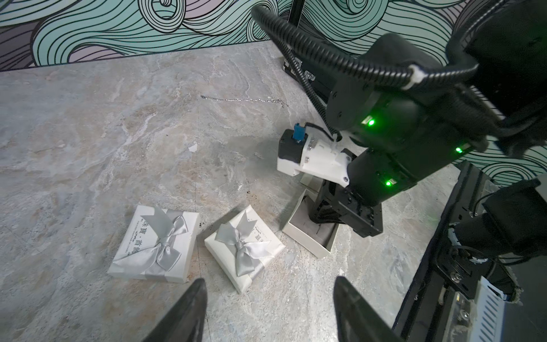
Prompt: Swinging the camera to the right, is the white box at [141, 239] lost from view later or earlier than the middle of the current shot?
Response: earlier

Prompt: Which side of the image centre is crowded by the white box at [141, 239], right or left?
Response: left

